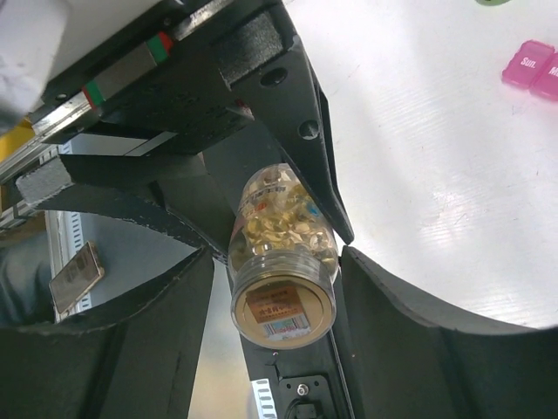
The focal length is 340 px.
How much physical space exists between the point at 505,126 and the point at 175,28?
14.40 inches

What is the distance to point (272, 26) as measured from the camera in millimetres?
84

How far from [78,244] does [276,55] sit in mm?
721

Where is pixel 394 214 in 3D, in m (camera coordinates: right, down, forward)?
(0.133, 0.000, 0.394)

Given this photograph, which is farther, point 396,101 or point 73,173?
point 396,101

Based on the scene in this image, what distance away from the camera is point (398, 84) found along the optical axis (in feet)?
1.31

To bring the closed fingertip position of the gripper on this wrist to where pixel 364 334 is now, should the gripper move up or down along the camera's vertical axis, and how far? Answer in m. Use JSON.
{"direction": "down", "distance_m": 0.020}

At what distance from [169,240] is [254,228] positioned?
433mm

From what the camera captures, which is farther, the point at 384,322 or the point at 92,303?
the point at 92,303

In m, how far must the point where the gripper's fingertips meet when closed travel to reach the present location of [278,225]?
0.01

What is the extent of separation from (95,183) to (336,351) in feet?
1.25

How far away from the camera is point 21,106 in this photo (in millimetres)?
49

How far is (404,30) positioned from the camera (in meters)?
0.40

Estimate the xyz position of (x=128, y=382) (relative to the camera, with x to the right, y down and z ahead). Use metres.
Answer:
(-0.029, 0.033, 0.065)

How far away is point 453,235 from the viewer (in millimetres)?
363

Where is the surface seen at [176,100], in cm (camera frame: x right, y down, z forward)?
(-3.4, -3.7, 11.0)

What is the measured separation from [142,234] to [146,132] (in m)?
0.49

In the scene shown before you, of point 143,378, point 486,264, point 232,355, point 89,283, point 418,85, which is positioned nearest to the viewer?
point 143,378

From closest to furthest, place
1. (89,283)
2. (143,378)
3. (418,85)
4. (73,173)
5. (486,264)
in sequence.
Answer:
(143,378) → (73,173) → (486,264) → (418,85) → (89,283)

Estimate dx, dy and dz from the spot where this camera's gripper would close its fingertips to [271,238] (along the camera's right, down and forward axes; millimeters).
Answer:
(-2, -7, 0)

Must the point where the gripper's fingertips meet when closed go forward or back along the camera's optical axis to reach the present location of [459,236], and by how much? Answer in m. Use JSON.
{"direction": "forward", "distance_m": 0.211}

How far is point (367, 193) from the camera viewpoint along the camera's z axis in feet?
1.35

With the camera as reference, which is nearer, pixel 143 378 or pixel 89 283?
pixel 143 378

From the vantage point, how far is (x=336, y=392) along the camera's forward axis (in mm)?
415

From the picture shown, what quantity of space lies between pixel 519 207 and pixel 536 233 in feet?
0.10

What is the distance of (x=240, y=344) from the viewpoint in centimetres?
48.2

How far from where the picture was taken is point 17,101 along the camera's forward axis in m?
0.05
